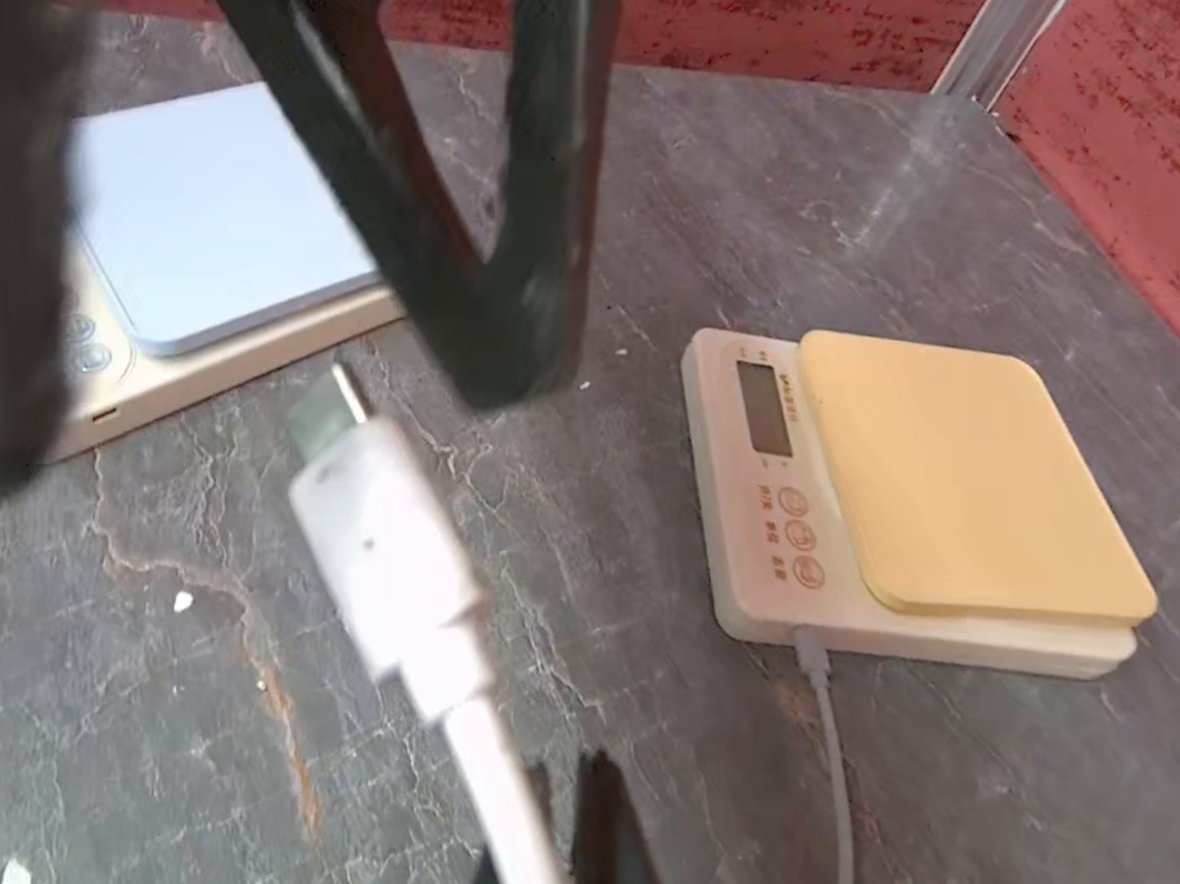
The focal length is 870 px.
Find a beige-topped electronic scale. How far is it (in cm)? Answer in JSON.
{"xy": [910, 524], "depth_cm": 33.8}
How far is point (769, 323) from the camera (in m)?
0.45
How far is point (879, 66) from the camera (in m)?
0.69
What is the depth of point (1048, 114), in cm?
65.5
